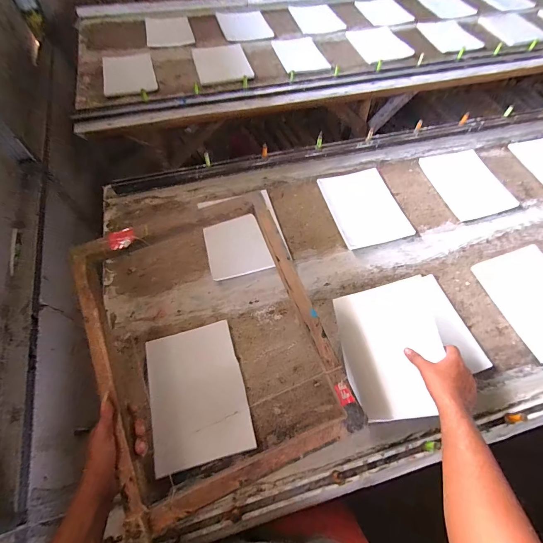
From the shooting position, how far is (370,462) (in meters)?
0.566

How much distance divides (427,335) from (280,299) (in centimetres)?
33.7

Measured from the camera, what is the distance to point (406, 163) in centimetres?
100.6

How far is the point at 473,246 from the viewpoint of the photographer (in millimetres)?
842

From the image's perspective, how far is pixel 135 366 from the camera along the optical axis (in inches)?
26.77

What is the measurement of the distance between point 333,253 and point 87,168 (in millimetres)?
1426

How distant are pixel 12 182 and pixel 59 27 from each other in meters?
1.020

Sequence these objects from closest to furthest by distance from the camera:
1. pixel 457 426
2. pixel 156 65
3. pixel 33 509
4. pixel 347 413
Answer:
pixel 457 426, pixel 347 413, pixel 33 509, pixel 156 65

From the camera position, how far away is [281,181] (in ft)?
3.117

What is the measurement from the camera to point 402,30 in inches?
53.40

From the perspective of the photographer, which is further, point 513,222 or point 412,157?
point 412,157

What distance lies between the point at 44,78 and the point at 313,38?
1217 millimetres

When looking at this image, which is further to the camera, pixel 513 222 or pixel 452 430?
pixel 513 222

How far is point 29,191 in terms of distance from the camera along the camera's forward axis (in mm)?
1083

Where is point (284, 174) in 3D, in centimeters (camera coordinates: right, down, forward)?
(4.1, -31.2, 96.5)

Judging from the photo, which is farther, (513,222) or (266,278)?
(513,222)

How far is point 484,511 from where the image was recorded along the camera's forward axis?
1.142 ft

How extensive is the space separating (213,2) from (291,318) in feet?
4.944

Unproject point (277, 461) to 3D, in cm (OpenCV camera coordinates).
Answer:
(1.0, 30.3, 47.7)

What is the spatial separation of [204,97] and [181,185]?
39.9 cm

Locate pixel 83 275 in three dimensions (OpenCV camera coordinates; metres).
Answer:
(-0.347, 0.008, 0.554)

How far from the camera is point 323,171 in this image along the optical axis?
3.176 ft

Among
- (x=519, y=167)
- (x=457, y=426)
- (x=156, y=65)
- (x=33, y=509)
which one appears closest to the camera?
(x=457, y=426)
